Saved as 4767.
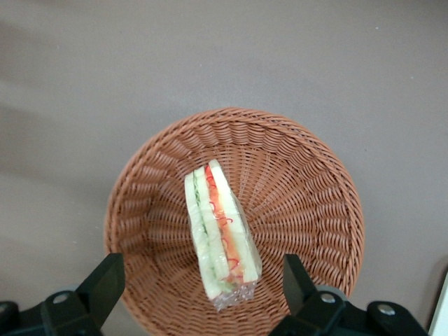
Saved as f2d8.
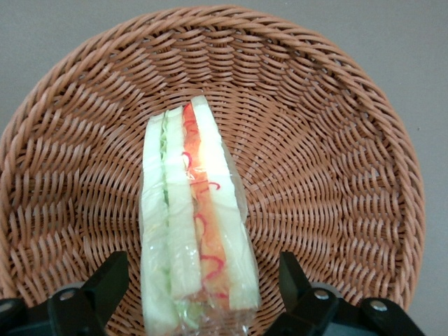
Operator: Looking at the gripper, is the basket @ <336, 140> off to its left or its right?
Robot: right
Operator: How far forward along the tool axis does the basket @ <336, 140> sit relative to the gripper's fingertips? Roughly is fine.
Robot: approximately 64 mm
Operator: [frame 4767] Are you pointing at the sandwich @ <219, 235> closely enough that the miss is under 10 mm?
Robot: no
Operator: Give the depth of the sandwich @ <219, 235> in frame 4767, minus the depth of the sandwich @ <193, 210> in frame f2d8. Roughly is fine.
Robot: 127 mm
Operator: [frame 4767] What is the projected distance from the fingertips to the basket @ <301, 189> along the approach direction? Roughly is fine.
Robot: approximately 182 mm
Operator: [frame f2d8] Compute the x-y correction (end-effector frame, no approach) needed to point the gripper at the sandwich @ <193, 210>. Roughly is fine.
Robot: left 4 mm, up 38 mm
